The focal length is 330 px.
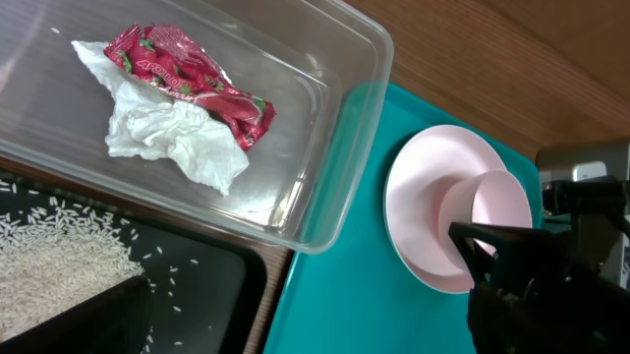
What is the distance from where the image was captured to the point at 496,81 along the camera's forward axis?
45.4 centimetres

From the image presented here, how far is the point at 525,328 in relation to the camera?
71 millimetres

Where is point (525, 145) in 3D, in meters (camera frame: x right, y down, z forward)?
(0.294, -0.043, 0.460)

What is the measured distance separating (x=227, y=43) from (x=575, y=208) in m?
0.311

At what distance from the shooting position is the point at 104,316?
0.073m

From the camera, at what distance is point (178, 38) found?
10.34 inches

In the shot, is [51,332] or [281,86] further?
[281,86]

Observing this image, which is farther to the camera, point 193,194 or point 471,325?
point 193,194

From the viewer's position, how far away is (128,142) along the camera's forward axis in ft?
0.826

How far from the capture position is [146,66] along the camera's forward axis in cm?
24.5

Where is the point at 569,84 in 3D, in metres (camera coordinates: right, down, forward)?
(0.395, -0.143, 0.512)

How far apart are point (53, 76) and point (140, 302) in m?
0.269

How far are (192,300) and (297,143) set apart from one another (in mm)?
172

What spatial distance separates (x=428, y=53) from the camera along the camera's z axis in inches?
16.37

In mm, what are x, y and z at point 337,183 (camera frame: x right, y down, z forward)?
(17, 5, 250)

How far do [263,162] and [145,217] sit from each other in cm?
11.3

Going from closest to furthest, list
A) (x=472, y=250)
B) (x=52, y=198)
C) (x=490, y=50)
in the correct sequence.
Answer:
(x=52, y=198), (x=472, y=250), (x=490, y=50)

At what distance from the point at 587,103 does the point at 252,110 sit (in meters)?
0.546

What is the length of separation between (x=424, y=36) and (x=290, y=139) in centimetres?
23.3

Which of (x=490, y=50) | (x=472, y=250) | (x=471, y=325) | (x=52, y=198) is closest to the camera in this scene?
(x=471, y=325)

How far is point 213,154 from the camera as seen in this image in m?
0.281

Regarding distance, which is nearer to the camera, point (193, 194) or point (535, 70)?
point (193, 194)

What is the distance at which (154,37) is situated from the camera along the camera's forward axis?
0.827ft
